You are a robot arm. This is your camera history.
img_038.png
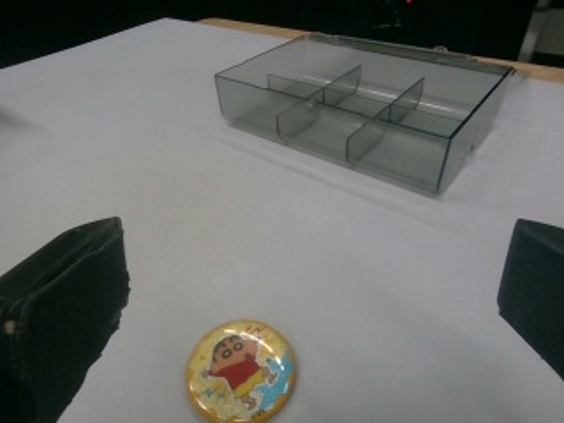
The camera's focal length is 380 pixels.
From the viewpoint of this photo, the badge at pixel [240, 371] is 6 inches away.
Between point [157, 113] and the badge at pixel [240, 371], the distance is 11 inches.
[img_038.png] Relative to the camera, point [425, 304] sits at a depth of 7 inches.
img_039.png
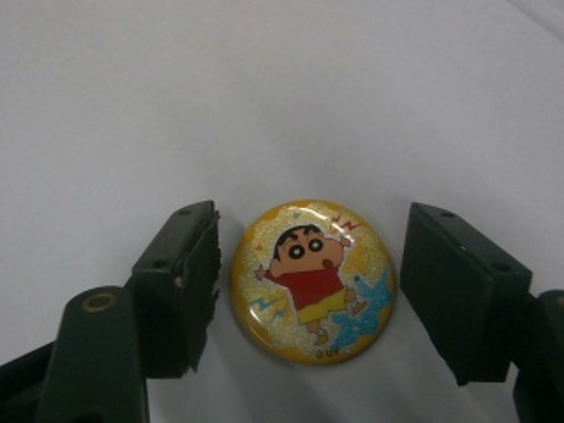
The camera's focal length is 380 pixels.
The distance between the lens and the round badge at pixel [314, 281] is 4 inches.
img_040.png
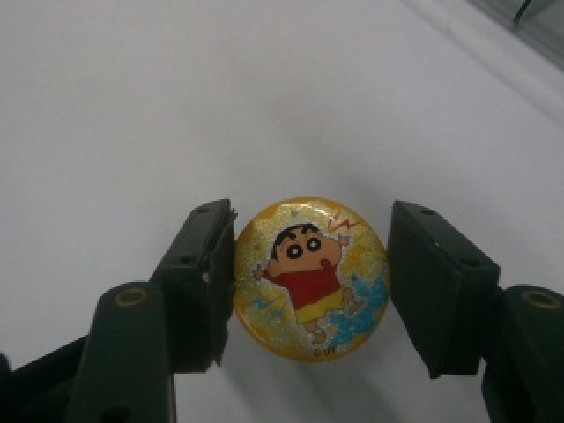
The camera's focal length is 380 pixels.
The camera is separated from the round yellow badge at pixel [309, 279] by 3 inches.
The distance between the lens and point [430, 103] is 6 inches.
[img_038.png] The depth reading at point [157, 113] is 14 inches.
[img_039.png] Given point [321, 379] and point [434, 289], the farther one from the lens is point [321, 379].
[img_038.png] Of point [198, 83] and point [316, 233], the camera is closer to point [316, 233].
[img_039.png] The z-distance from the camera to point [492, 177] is 5 inches.
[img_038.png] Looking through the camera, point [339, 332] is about 7 inches away.
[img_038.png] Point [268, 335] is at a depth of 6 inches.
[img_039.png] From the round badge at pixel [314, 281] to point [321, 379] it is 1 inch.
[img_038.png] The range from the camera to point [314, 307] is 7 inches.
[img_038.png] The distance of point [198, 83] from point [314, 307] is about 12 inches.
